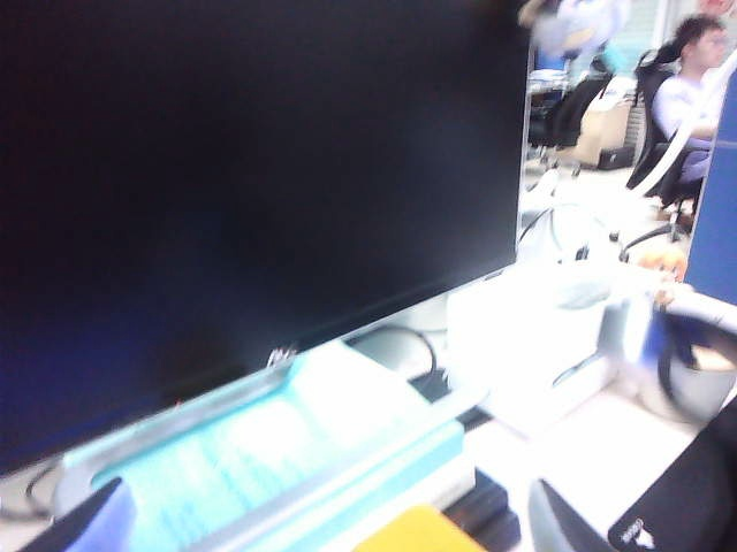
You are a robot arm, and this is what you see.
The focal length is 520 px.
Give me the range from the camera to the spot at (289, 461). about 38.2 cm
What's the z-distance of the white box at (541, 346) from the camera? about 49.1 cm
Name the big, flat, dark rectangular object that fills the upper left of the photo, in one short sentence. It is a computer monitor.
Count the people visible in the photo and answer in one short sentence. There is one person visible.
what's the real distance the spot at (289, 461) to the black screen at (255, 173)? about 21.1 cm
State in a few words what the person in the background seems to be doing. Sitting at a desk, probably working.
